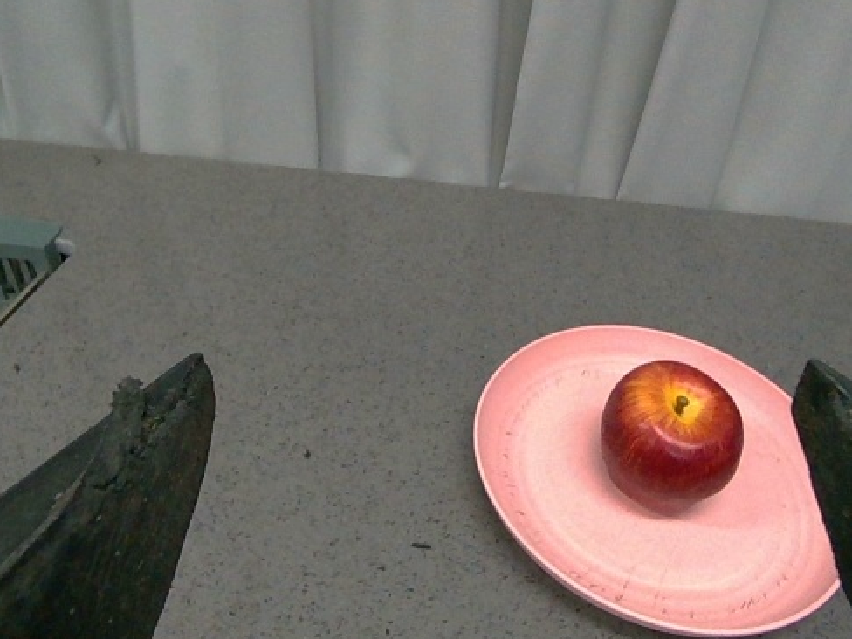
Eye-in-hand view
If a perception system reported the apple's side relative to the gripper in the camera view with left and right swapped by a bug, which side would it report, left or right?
Left
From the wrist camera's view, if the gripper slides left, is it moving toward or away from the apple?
Away from
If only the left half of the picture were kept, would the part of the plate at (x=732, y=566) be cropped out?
Yes
